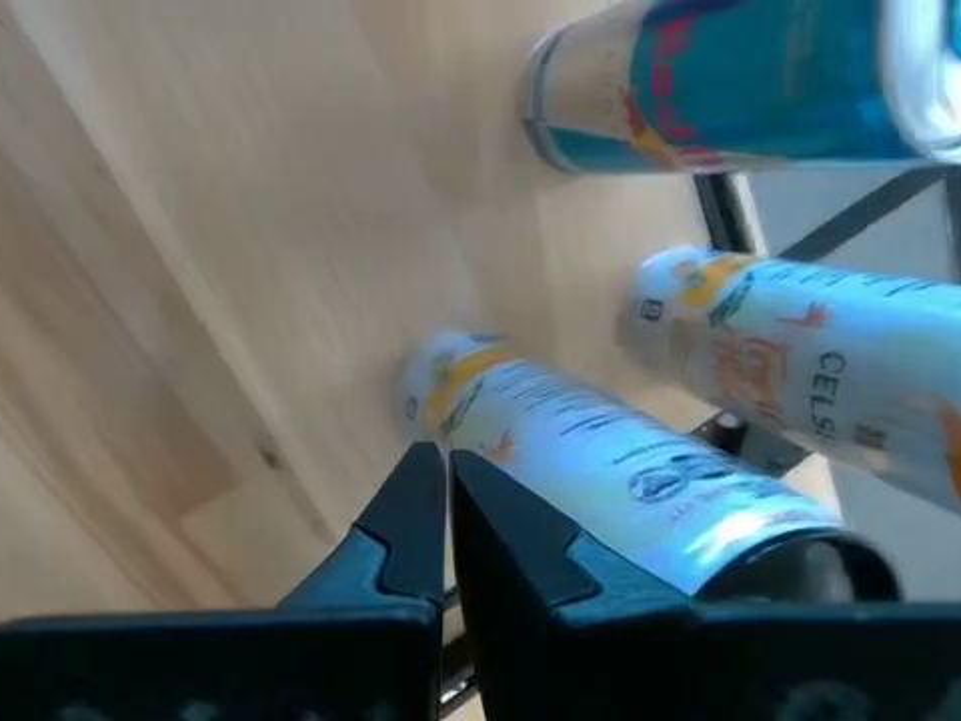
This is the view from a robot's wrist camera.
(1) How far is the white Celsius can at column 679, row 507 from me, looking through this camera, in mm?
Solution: 124 millimetres.
